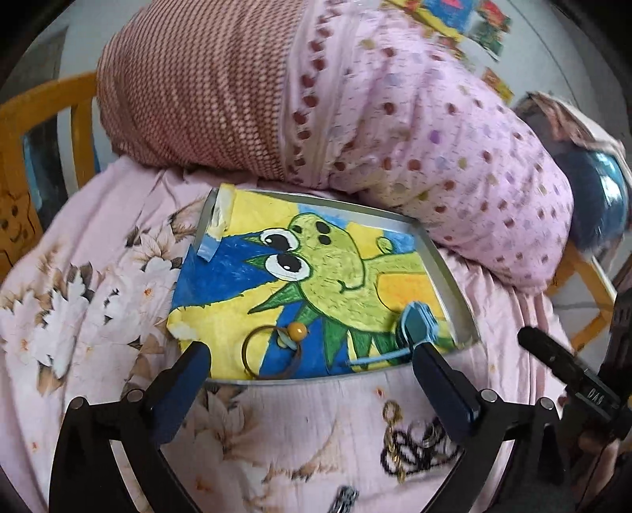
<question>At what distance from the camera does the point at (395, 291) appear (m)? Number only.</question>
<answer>0.319</answer>
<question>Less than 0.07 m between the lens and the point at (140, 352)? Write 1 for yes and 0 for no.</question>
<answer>0</answer>
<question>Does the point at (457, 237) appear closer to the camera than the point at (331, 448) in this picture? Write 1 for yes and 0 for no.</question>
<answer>0</answer>
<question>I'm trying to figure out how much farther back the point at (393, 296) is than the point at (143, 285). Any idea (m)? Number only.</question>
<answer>0.103</answer>
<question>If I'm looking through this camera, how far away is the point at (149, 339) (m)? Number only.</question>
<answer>0.161</answer>
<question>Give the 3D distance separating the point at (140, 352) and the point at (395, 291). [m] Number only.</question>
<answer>0.304</answer>
